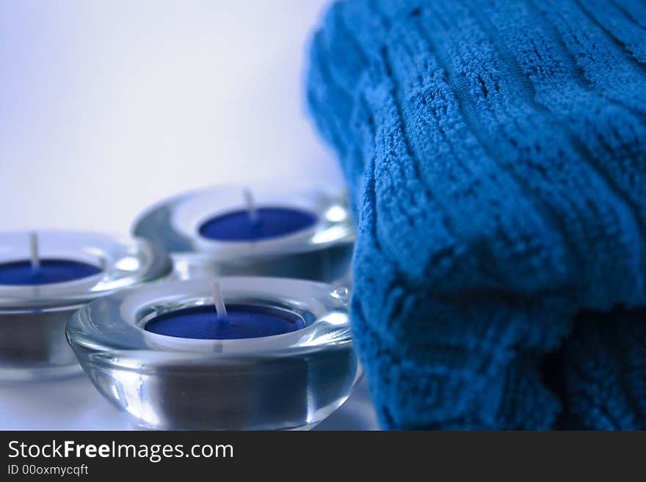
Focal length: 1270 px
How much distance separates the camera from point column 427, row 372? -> About 10 inches
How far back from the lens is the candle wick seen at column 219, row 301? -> About 12 inches
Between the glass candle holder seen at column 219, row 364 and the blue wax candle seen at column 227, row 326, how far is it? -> About 1 inch
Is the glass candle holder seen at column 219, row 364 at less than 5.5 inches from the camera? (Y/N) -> N
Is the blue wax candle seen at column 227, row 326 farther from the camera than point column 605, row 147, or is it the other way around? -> The blue wax candle seen at column 227, row 326
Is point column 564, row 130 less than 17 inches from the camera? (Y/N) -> Y
